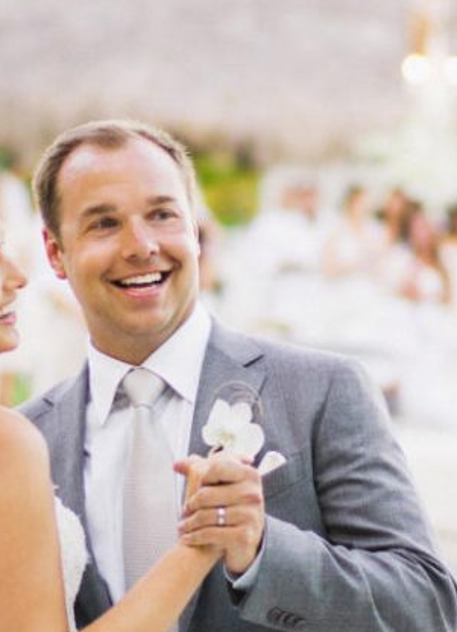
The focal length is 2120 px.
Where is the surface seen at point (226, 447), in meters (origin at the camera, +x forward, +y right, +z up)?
(2.61, 0.00, -0.16)

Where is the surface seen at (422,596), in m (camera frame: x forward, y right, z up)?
(2.85, 0.26, -0.38)

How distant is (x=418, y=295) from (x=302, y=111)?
12564 millimetres

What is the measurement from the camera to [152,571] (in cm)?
256

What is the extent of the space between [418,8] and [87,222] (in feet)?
83.0

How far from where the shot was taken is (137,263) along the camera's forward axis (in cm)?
301

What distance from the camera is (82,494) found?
120 inches

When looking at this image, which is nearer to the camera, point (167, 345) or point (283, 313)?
point (167, 345)

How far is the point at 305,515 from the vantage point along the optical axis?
2.96 meters

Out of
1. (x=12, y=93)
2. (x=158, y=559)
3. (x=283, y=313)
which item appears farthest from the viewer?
(x=12, y=93)

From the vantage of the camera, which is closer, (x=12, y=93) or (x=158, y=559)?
(x=158, y=559)

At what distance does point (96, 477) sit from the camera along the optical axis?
3060mm

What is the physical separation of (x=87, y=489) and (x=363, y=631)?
1.66ft

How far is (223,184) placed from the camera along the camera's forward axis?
27850 millimetres

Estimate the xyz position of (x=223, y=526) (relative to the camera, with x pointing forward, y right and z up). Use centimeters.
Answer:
(255, -1, -25)

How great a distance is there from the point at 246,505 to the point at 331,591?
0.74 feet

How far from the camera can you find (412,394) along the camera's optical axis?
49.5 ft

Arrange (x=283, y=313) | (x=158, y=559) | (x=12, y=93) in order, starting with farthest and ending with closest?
(x=12, y=93)
(x=283, y=313)
(x=158, y=559)

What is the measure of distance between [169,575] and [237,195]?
25.4 meters

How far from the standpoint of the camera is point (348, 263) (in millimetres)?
14970

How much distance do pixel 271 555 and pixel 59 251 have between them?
2.31 ft

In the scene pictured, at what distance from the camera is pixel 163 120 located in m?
27.3

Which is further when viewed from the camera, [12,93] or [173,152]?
[12,93]
